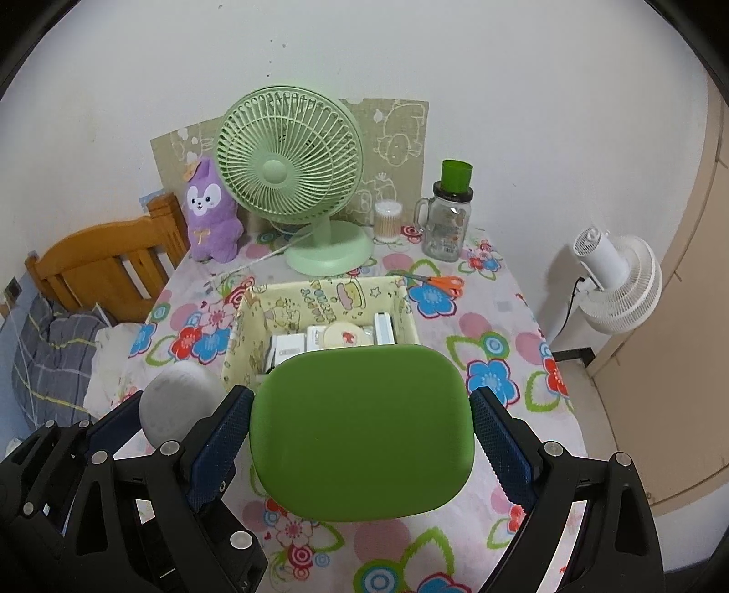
The spot at (x=444, y=185) lies at roughly 42.0 cm from the camera.
The scene depth at the spot at (x=337, y=152) is 29.6 cm.
The vector from the spot at (x=461, y=299) to the spot at (x=603, y=310) has a length of 44.7 cm.
For the spot at (x=461, y=299) versus the spot at (x=229, y=111), the deeper object is the spot at (x=461, y=299).
The actual distance between the spot at (x=229, y=111) and the spot at (x=337, y=152) is close to 15.8 cm.
Of the spot at (x=603, y=310) and the spot at (x=300, y=314), the one sitting further away is the spot at (x=603, y=310).
From where the picture was taken, the spot at (x=261, y=277) is about 48.9 cm away.
